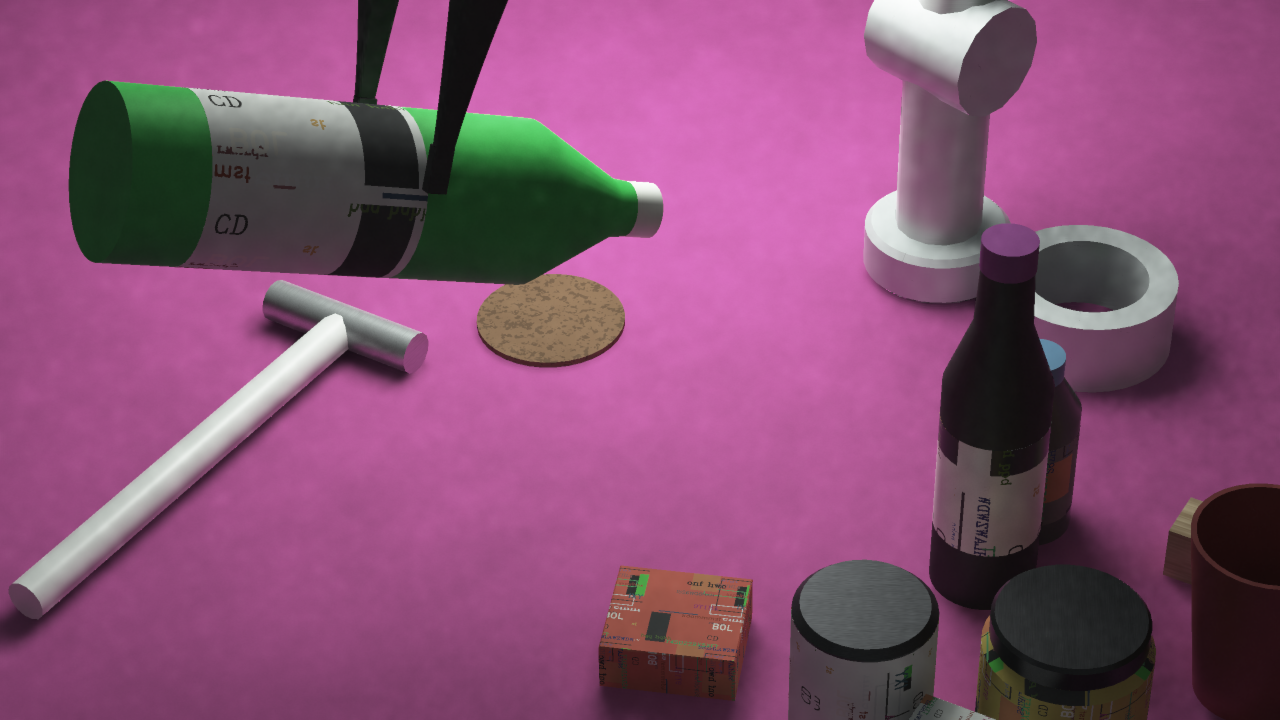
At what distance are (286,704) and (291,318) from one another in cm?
33.0

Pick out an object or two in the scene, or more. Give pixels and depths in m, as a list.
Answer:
- jar (1066, 648): 1.335 m
- hammer (221, 432): 1.608 m

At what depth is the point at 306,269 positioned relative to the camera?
134.9cm

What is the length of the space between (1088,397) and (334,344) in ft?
1.530

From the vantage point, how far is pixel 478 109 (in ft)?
6.334

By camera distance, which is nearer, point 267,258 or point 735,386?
point 267,258

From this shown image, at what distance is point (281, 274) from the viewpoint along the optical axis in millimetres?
1774

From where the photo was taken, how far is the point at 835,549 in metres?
1.552

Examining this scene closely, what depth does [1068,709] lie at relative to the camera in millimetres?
1333

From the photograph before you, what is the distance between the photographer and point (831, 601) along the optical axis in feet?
4.447

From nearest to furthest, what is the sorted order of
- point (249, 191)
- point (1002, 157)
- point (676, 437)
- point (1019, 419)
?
point (249, 191) → point (1019, 419) → point (676, 437) → point (1002, 157)

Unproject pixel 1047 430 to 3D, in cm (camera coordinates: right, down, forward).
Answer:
(21.8, 3.8, 145.1)

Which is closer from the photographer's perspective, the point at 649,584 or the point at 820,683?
the point at 820,683

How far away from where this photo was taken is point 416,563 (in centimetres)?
154.7

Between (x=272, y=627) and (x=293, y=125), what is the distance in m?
0.324

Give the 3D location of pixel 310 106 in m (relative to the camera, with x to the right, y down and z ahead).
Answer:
(-0.163, -0.125, 1.339)

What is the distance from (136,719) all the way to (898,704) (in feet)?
1.352

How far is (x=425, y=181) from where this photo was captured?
1340 mm
